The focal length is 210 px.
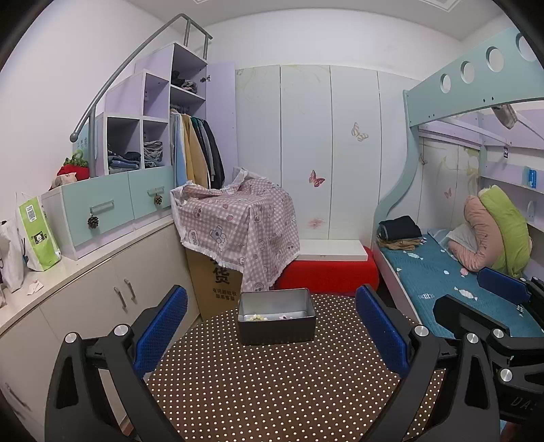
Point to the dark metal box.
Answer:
(277, 318)

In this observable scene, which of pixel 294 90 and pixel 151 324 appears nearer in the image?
pixel 151 324

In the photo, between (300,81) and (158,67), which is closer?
(158,67)

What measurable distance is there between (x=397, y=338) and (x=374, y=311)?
2.2 centimetres

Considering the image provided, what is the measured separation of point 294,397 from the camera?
9.73 inches

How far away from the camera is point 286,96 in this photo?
1422 mm

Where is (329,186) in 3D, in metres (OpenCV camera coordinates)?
(0.442, -0.328, 1.592)

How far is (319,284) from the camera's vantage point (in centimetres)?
146.4

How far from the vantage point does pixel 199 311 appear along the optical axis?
4.259 feet

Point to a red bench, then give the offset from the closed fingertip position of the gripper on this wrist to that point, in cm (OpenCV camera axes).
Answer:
(326, 272), offset (37.8, 27.5, 129.4)

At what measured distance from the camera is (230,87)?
4.588 feet

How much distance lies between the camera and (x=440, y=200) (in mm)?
1399

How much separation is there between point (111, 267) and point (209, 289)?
0.65m

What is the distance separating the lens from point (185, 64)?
1.20m

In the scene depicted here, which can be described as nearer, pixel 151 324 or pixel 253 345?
pixel 151 324

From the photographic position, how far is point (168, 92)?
99.5 centimetres

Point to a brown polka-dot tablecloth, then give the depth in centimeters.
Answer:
[272, 384], 27.3 centimeters

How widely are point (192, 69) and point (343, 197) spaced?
5.560ft

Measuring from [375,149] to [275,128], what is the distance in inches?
31.62

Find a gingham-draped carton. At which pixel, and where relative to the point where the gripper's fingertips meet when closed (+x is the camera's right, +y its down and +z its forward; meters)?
[238, 221], offset (-0.159, -0.066, 0.835)

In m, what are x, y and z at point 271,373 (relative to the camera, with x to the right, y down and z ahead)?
(-0.003, 0.247, 0.296)

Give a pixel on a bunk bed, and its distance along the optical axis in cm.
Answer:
(442, 272), 96.9 cm
